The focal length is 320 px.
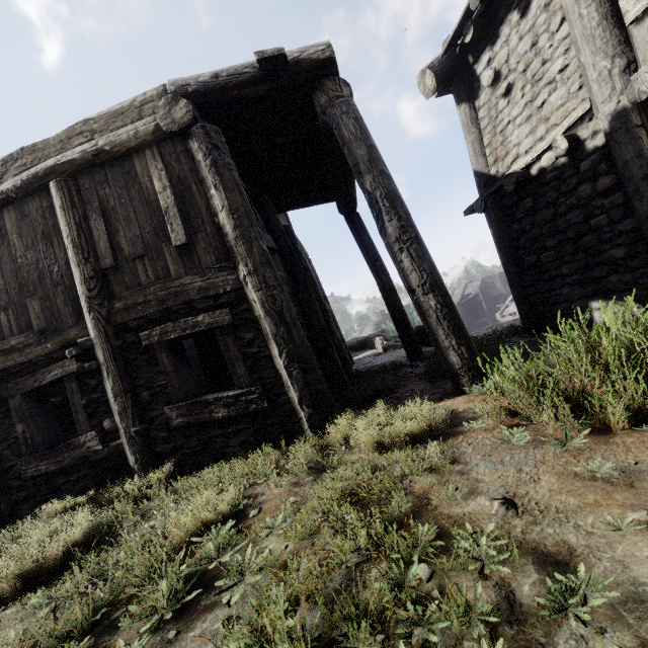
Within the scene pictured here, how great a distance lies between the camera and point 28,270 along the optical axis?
16.5 ft

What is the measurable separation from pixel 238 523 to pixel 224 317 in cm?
259

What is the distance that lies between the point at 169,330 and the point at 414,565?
4.10 meters

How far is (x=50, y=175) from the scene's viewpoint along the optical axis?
4996mm

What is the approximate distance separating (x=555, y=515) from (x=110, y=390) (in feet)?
16.7

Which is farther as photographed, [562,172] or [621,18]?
[562,172]

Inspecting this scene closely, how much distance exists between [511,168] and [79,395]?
8224 mm

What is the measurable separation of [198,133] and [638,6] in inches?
225

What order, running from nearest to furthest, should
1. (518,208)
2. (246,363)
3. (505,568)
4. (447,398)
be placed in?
(505,568), (447,398), (246,363), (518,208)

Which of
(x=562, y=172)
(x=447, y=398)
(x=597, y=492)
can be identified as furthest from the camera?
(x=562, y=172)

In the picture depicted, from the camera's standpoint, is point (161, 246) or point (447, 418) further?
point (161, 246)

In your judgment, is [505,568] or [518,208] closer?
[505,568]

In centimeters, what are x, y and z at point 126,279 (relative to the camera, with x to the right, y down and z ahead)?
(-292, -65, 478)

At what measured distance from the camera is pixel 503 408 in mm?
2934

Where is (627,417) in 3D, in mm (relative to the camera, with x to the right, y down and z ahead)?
(1960, 605, 2094)

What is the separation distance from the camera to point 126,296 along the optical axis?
4.72 meters

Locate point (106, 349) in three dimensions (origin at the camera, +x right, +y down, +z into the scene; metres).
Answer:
(-3.11, 0.37, 4.64)

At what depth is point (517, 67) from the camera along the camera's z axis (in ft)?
18.4

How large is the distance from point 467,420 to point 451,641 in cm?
220

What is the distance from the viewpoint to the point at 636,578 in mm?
1160

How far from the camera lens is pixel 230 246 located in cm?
447

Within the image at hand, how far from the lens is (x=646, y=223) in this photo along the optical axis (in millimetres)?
4219

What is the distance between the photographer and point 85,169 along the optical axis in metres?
4.99
